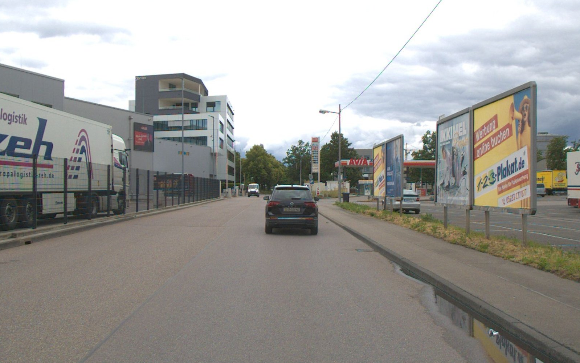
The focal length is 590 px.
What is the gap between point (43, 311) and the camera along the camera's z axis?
724 cm

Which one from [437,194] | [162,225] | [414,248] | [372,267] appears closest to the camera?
[372,267]

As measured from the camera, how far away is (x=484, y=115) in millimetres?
15696

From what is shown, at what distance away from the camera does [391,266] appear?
12.0 m

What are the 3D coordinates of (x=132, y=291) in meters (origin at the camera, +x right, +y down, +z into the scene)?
(-2.29, 1.53, 8.49)

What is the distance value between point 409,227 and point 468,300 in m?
13.2

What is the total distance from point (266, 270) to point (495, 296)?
14.5 ft

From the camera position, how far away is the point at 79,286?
9.00 meters

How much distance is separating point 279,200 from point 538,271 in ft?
33.3

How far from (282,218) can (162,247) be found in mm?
5004

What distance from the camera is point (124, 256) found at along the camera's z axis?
12791mm

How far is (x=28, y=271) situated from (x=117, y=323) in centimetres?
462

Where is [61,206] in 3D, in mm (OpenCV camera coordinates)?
(-8518, 878, 21861)

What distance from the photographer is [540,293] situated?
7990 millimetres

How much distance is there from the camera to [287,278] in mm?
9949

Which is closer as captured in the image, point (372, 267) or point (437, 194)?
point (372, 267)

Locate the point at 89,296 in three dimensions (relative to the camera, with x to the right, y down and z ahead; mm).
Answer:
(-2780, 1522, 8117)

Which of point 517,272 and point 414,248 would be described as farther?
point 414,248

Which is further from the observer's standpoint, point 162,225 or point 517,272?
point 162,225

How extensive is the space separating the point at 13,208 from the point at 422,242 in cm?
1260

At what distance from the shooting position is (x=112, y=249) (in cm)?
1447

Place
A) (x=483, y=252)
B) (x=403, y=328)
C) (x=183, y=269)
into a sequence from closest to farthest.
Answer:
(x=403, y=328)
(x=183, y=269)
(x=483, y=252)

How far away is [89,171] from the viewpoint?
80.7ft
